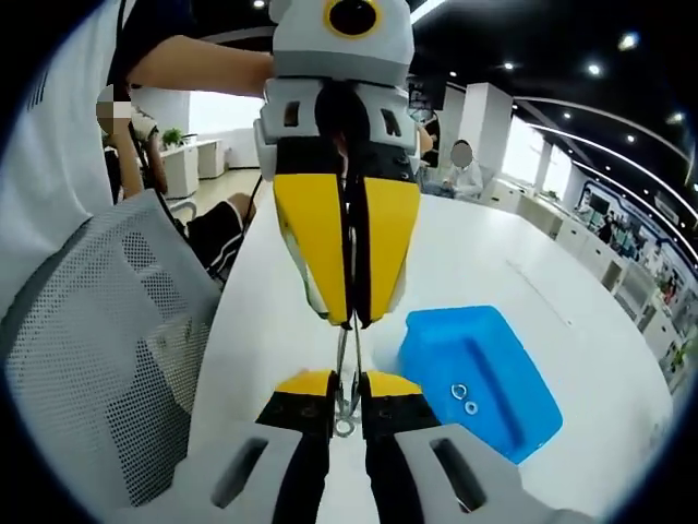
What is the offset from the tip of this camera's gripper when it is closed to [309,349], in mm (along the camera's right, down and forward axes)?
(-47, 22, 96)

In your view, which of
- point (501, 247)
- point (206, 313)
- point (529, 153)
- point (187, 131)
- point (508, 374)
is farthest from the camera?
point (529, 153)

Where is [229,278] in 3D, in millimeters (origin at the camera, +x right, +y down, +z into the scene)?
(-170, 16, 292)

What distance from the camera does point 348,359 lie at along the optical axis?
0.714 feet

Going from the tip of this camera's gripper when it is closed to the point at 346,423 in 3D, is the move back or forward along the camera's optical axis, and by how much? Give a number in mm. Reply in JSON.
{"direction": "forward", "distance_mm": 37}

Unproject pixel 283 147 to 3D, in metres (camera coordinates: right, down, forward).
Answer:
(-0.028, -0.048, 0.082)

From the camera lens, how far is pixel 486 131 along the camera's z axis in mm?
3144

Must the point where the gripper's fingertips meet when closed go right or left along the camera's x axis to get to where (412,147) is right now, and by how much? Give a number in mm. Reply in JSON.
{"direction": "right", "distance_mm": 25}

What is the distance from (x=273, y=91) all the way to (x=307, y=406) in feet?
0.48

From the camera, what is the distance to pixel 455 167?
79.05 inches

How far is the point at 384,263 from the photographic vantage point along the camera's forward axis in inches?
3.01

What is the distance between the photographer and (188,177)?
256.0cm

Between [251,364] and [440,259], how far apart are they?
363 millimetres

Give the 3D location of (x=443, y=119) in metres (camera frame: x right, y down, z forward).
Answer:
(1.860, -2.986, 3.696)

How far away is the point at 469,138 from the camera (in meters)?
3.43

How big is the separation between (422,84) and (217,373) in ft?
7.27

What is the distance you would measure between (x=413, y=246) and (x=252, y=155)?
15.025 feet

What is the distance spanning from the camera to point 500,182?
9.373ft

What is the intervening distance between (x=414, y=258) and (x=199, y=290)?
0.35m

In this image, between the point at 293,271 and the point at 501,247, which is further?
the point at 501,247

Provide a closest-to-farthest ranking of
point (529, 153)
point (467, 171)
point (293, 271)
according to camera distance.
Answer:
point (293, 271), point (467, 171), point (529, 153)

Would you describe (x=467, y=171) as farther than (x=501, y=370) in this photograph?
Yes

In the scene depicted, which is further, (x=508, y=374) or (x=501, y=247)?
(x=501, y=247)

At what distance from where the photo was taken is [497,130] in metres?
3.13

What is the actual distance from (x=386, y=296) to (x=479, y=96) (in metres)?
4.84

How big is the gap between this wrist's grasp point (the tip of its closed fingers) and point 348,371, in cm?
8.9

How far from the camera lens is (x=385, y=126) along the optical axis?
0.10 m
